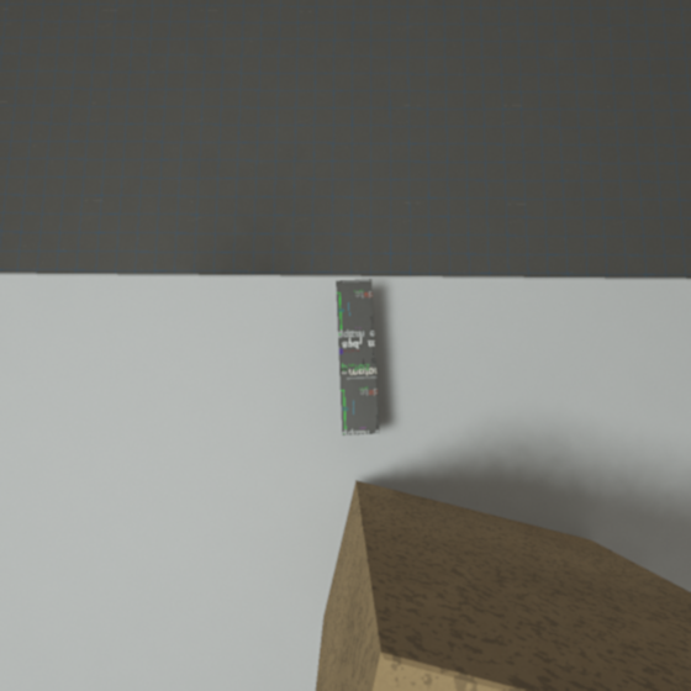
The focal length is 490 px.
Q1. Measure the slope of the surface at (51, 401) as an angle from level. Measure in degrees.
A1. 0 deg

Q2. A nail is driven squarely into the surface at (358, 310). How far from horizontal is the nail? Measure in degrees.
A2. 90 deg

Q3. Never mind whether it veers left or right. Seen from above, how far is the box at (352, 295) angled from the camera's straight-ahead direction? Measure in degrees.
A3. 2 deg

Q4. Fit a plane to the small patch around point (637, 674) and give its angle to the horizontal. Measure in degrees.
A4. 90 deg

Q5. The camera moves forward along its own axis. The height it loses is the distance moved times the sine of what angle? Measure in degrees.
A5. 82 deg

